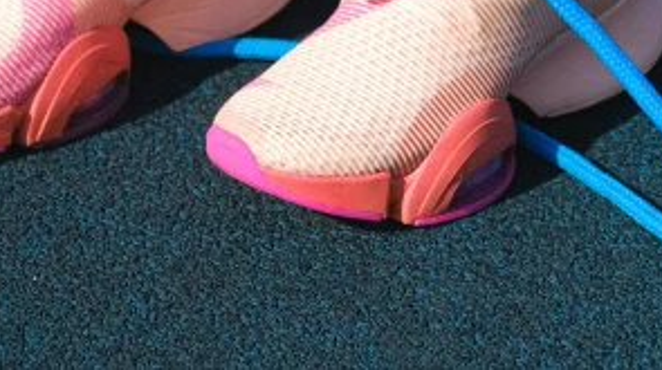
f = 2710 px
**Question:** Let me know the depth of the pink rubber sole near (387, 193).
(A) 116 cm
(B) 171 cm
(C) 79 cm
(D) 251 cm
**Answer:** (A)

